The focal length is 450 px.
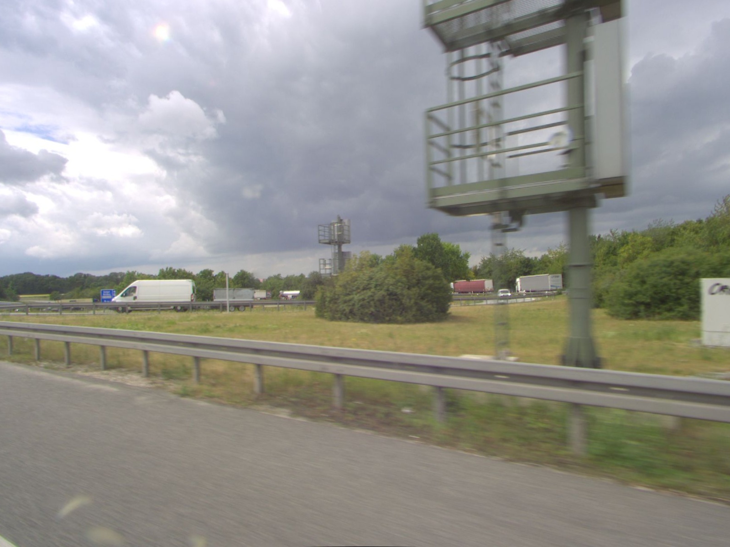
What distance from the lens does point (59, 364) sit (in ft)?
27.7

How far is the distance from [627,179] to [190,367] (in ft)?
24.4

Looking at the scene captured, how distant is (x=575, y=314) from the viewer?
18.1ft

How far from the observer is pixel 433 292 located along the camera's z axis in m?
22.5

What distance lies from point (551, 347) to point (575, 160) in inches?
294

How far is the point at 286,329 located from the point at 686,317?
17.7m

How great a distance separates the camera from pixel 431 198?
578 centimetres

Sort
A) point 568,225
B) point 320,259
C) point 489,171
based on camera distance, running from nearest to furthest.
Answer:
point 568,225
point 489,171
point 320,259

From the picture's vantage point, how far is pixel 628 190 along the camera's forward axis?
216 inches

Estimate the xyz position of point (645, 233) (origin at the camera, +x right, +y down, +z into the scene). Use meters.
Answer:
(49.74, -6.84, 80.05)

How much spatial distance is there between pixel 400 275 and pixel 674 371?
15.3 meters

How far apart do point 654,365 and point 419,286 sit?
13.8 m

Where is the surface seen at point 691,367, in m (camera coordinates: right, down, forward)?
(6.24, 1.72, 8.60)

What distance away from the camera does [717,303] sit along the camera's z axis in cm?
1223

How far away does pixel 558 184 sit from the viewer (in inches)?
200

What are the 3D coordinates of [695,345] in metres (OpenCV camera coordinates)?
(8.80, 1.86, 12.01)

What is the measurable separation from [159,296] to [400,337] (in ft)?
83.5

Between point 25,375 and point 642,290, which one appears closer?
point 25,375

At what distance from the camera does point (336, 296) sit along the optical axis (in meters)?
23.2

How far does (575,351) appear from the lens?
5.50 meters

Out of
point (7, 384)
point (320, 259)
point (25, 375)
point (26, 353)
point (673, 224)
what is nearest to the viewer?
point (7, 384)

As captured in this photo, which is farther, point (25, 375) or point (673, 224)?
point (673, 224)
